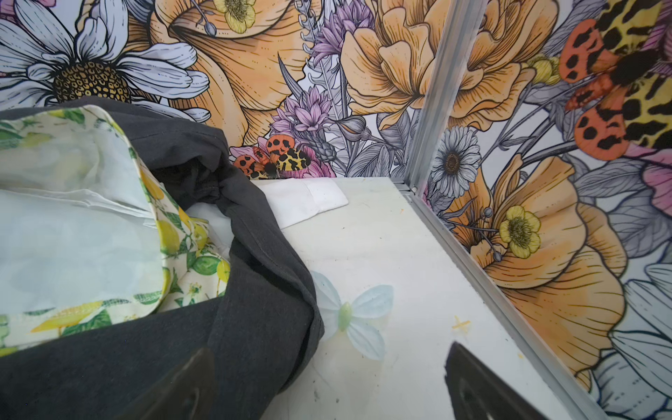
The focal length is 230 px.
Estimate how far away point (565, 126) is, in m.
0.26
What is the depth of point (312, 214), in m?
0.37
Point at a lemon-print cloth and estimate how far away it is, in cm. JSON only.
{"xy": [75, 178], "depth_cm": 17.3}
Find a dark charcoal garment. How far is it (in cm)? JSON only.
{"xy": [80, 377], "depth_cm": 12.2}
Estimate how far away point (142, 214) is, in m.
0.20
